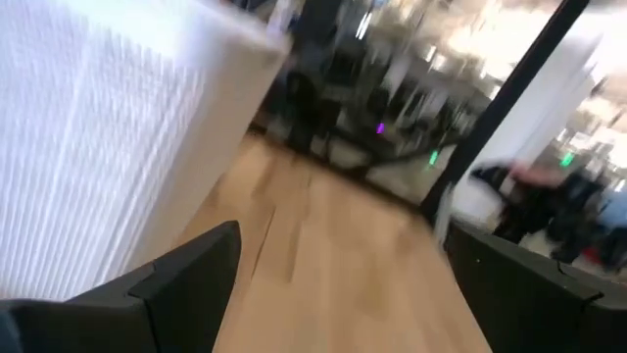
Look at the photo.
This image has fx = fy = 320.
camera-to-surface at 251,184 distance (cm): 41.4
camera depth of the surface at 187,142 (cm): 15.1
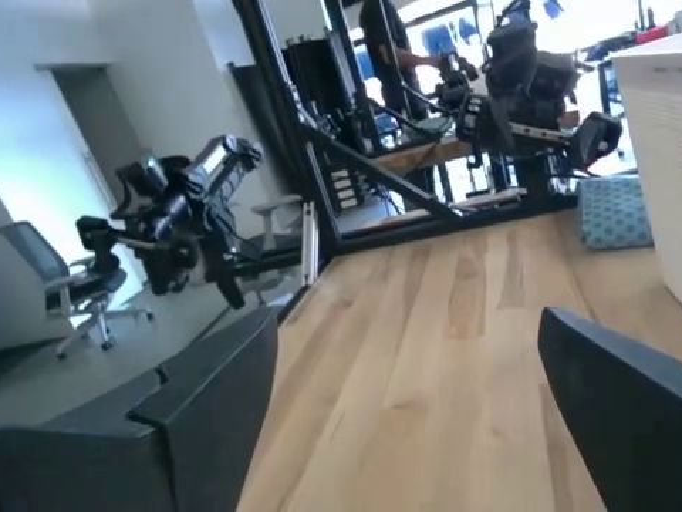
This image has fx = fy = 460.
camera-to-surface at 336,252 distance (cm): 85.7
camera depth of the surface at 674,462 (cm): 6.3
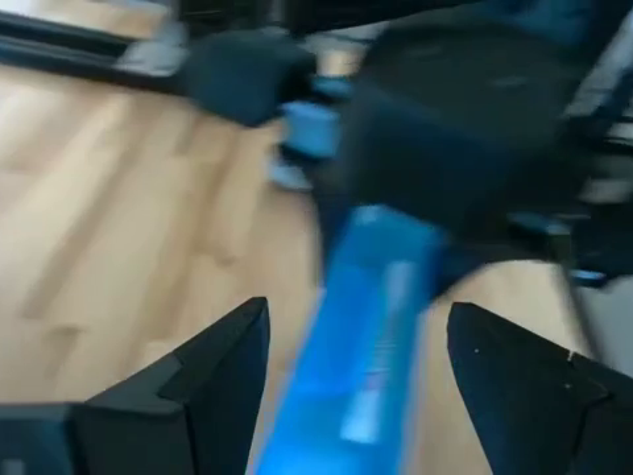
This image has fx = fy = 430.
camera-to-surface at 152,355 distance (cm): 28.7
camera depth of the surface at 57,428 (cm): 3.5
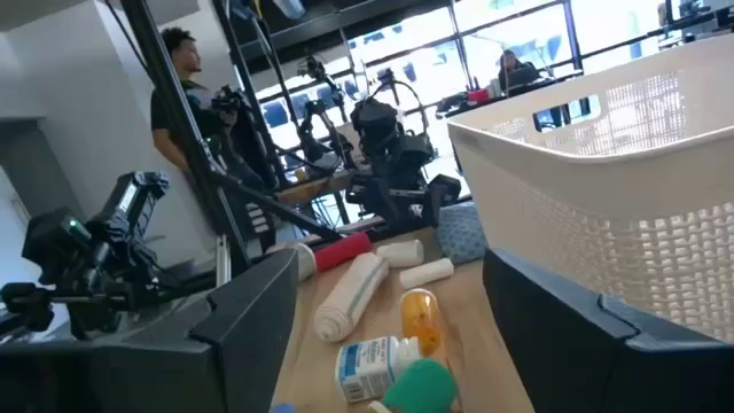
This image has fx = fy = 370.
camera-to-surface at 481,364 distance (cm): 35.8
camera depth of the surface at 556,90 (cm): 45.5
